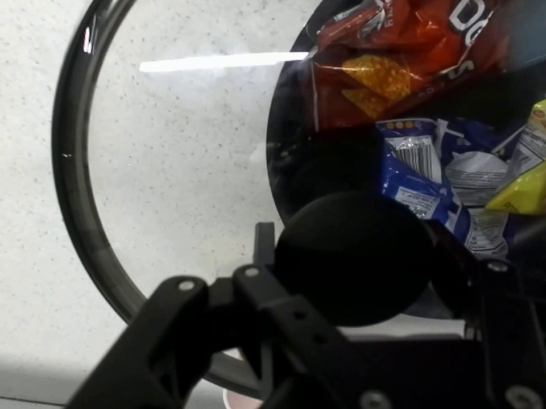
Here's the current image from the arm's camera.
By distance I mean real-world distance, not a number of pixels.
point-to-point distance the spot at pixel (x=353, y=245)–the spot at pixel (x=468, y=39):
17 cm
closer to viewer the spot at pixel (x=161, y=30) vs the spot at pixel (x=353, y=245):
the spot at pixel (x=353, y=245)
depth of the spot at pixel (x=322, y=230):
15 cm
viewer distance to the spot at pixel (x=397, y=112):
28 cm
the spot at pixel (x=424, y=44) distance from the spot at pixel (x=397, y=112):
5 cm
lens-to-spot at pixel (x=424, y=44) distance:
24 cm
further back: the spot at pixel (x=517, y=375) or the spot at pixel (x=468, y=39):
the spot at pixel (x=468, y=39)
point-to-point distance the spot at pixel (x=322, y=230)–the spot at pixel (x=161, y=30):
23 cm
